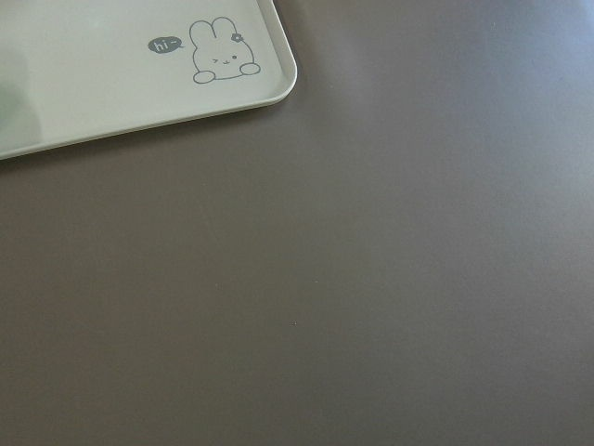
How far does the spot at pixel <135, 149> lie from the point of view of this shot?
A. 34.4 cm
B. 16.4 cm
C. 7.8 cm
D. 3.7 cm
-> A.
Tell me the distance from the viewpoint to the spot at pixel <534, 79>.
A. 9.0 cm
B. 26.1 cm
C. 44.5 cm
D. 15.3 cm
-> C.
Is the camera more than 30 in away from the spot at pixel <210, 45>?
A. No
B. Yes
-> A.
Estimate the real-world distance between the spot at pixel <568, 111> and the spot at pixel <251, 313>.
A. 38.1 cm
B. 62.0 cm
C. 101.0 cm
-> A.
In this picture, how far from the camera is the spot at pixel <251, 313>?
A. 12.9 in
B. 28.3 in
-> A.
